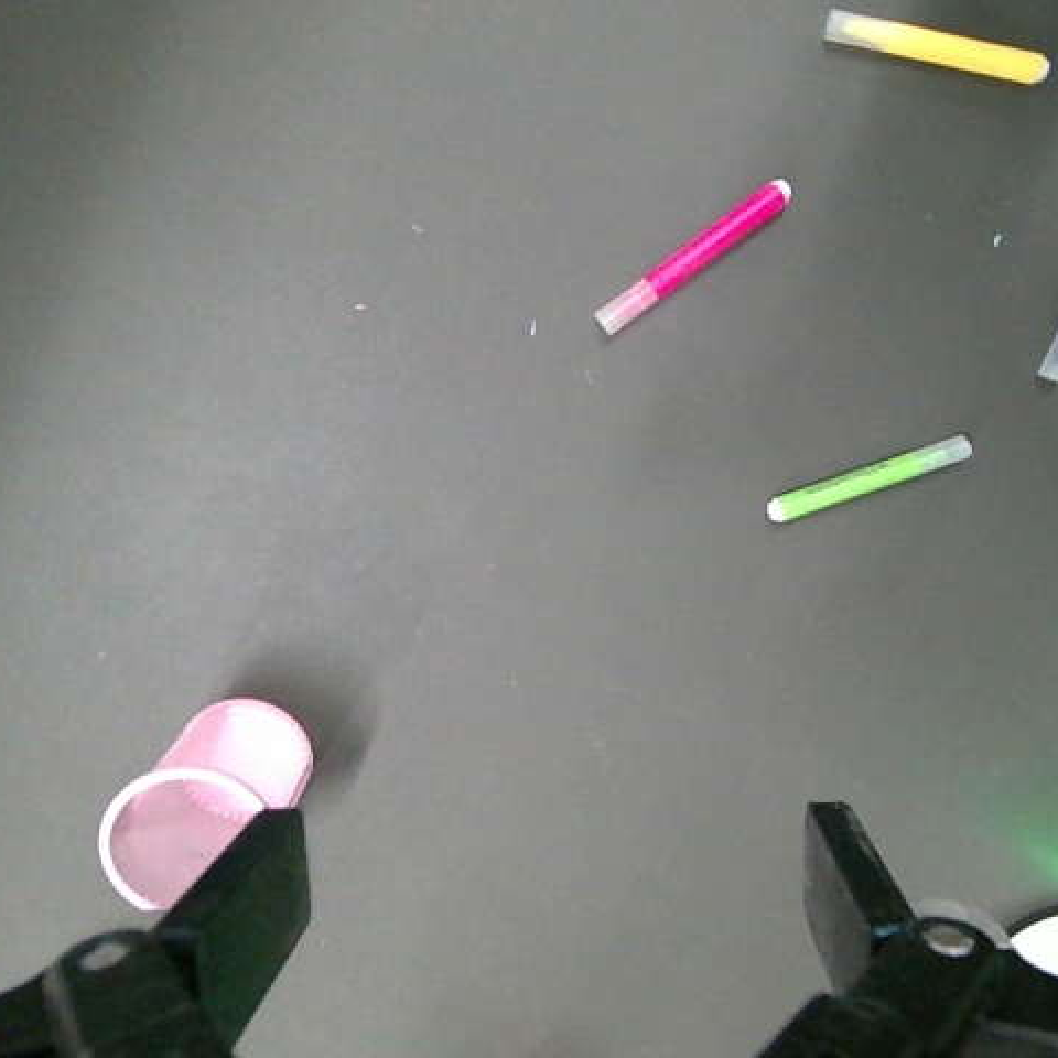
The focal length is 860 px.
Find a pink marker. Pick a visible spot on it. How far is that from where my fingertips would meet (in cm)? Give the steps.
Where the fingertips would meet: at (559, 861), depth: about 16.4 cm
Pink marker: at (765, 203), depth: about 48.4 cm
Ahead = object depth - fingertip depth = 48.4 - 16.4 = 32.0 cm
Right of the fingertips: about 9.7 cm
Down from the fingertips: about -25.2 cm
Total distance = sqrt(ahead^2 + right^2 + down^2) = sqrt(32.0^2 + 9.7^2 + (-25.2)^2) = 41.9 cm
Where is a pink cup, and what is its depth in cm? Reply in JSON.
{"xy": [241, 759], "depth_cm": 48.3}
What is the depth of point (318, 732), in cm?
54.2
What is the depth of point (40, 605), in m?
0.504
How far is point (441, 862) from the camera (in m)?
0.572
